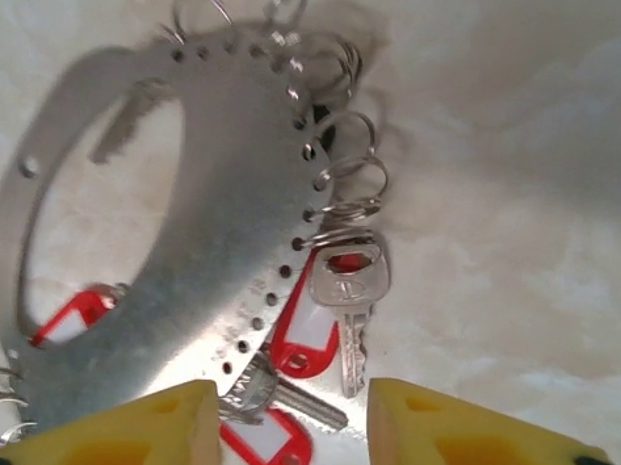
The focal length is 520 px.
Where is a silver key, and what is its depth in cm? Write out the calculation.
Pixel: (349, 276)
Opposite edges: (349, 244), (349, 397)
Apparent size = 397 - 244 = 153 px
Actual size ~ 5.3 cm
Distance from the camera = focal length * actual size / apparent size = 520 * 5.3 / 153 = 18.0 cm
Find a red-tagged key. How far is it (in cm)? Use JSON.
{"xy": [277, 447], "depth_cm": 18.4}
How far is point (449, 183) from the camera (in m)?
0.159
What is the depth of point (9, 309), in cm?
20.8
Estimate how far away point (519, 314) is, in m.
0.158
